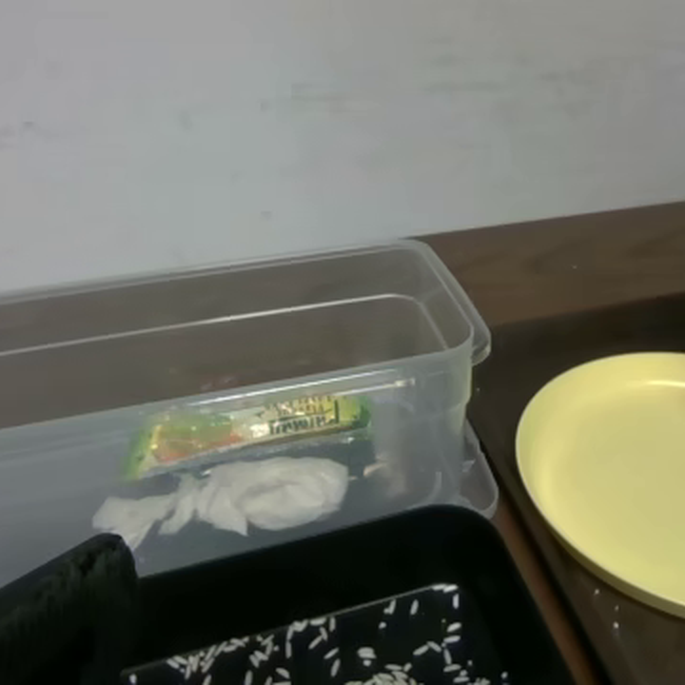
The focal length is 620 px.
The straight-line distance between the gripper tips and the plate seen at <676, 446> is 28.8 cm.
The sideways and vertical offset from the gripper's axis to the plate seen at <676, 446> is 14.4 cm right and 13.0 cm down.
